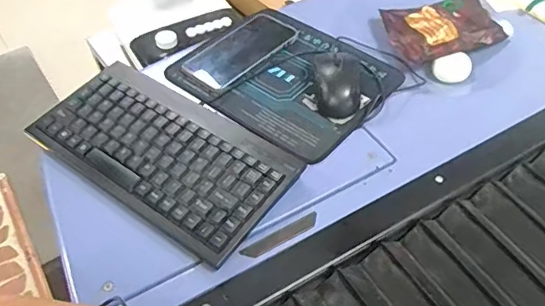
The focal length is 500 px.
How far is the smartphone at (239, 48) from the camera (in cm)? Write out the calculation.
Edge pixels: (197, 79), (282, 22)
Actual size parallel to the image plane ≈ 14.0 cm
Size in the image = √((282 - 197)² + (79 - 22)²) = 102 px
Distance from the camera = focal length × actual size / size in the image = 500 × 14.0 / 102 = 68.6 cm
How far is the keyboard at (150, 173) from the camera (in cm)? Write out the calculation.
Edge pixels: (77, 88), (262, 218)
Actual size parallel to the image plane ≈ 25.0 cm
Size in the image = √((262 - 77)² + (218 - 88)²) = 226 px
Distance from the camera = focal length × actual size / size in the image = 500 × 25.0 / 226 = 55.3 cm
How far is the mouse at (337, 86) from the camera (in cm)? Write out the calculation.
Edge pixels: (337, 52), (338, 120)
Actual size parallel to the image plane ≈ 8.3 cm
Size in the image = √((338 - 337)² + (120 - 52)²) = 68 px
Distance from the camera = focal length × actual size / size in the image = 500 × 8.3 / 68 = 61.0 cm
